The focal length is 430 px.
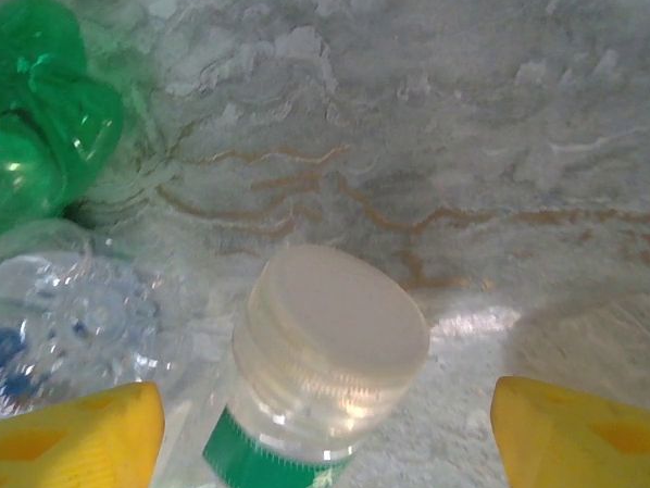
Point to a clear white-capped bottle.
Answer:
(335,339)

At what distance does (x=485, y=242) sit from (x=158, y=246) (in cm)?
10.9

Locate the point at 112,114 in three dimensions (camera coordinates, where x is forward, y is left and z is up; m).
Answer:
(0.113, 0.057, 0.035)

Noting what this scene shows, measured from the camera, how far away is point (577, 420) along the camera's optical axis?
0.071 m

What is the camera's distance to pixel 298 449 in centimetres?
8.7

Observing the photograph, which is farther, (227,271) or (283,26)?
(227,271)

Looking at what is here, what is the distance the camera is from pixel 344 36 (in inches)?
3.63

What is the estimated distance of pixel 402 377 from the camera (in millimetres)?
82

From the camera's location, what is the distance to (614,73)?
0.072m

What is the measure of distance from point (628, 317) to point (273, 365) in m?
0.071

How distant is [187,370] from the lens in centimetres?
16.3

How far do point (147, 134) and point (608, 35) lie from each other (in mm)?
120

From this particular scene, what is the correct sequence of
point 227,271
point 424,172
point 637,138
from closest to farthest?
point 637,138 < point 424,172 < point 227,271

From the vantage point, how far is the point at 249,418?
0.089 meters

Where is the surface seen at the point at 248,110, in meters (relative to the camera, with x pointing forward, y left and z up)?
(0.111, 0.020, 0.035)

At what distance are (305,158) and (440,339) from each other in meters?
0.057

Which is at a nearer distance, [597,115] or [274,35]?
[597,115]

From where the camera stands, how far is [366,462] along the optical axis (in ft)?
0.439
